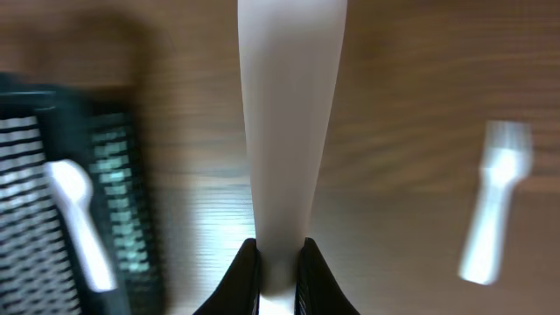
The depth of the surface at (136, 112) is 28.4 centimeters.
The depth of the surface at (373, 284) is 30.0 centimeters.
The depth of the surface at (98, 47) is 27.3 centimeters.
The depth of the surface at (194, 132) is 28.2 centimeters.
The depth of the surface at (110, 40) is 27.0 centimeters.
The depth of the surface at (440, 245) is 28.2 centimeters.
